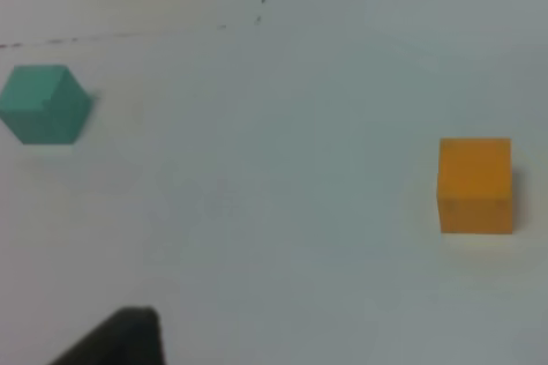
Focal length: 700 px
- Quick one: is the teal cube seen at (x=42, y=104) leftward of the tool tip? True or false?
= true
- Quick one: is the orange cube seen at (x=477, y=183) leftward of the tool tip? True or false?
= false
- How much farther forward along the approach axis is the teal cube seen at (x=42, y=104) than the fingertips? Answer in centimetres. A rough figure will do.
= 35
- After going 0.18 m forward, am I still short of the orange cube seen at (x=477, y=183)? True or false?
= true
